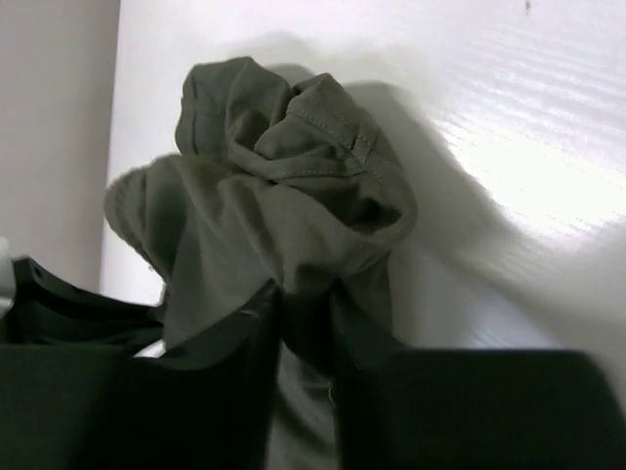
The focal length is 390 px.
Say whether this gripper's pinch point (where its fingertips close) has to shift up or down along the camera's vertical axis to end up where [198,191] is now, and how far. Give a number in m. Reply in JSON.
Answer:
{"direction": "up", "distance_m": 0.037}

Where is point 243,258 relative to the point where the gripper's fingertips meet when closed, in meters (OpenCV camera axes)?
(-0.027, -0.008, 0.011)

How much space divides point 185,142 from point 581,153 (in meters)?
0.189

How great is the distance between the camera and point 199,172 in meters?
0.177

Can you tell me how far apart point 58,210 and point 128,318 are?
400 millimetres

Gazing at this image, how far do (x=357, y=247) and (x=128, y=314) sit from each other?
21.9 cm

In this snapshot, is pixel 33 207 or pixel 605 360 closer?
pixel 605 360

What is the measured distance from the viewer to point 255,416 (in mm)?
84

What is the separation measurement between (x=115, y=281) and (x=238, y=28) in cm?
42.5

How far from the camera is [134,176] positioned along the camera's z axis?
23.1 centimetres

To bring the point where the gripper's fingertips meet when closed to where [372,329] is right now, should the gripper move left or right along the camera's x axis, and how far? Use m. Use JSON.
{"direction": "right", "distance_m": 0.018}

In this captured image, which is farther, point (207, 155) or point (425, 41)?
point (207, 155)

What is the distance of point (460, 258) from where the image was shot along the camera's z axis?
15.2cm

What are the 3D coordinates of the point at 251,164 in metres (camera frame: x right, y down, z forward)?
(-0.030, -0.029, 0.164)

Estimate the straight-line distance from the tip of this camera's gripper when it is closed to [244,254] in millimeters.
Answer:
29

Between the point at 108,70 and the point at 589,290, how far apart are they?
609mm

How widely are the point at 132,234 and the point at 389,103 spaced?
171 millimetres

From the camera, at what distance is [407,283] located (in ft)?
0.563

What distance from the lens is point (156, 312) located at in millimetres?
292

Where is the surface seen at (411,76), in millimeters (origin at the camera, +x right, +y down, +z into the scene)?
(38, -66, 163)

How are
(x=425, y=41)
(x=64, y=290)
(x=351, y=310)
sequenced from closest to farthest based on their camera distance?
(x=351, y=310) < (x=425, y=41) < (x=64, y=290)

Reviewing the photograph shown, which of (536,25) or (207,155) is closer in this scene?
(536,25)

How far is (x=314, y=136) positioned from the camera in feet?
0.497

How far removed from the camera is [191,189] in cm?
17.3

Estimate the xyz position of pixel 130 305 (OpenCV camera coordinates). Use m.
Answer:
(-0.141, 0.054, 0.281)

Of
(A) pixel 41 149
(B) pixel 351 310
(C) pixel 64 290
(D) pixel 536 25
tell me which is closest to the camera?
(B) pixel 351 310

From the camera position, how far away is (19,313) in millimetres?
206
